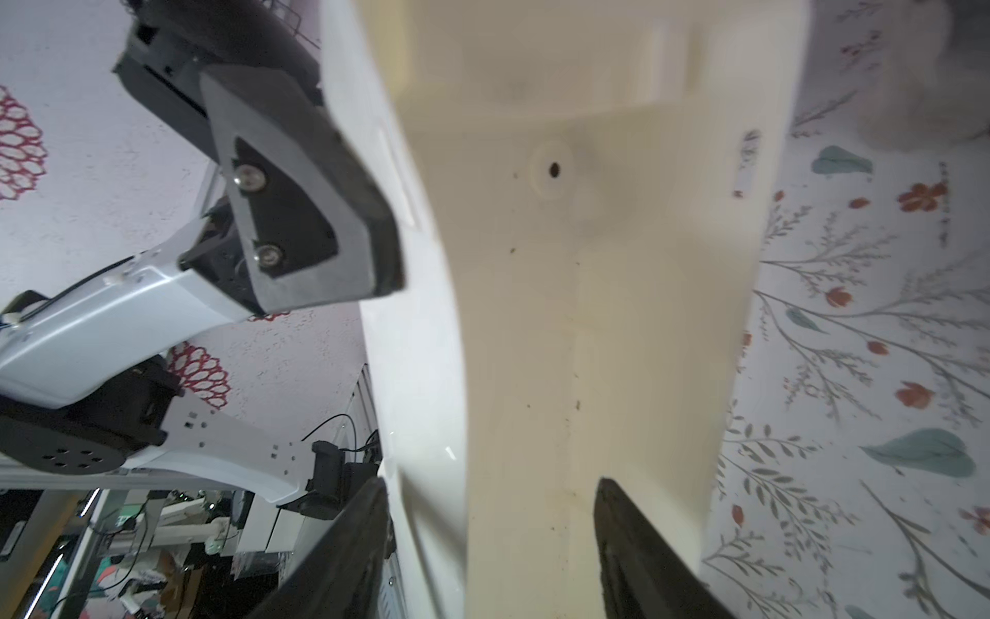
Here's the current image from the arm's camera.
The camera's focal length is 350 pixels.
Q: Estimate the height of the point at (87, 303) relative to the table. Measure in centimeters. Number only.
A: 35.1
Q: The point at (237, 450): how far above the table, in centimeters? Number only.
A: 22.7
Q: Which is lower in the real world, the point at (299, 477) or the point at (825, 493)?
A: point at (825, 493)
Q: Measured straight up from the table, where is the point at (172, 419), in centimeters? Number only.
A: 29.4
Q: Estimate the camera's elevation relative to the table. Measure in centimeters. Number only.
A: 27.1
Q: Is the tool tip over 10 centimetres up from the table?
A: yes
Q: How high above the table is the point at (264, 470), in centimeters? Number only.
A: 19.3
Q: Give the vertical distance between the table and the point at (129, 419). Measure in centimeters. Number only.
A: 32.3
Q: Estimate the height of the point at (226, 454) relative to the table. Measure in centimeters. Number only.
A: 23.7
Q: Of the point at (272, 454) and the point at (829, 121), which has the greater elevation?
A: point at (272, 454)
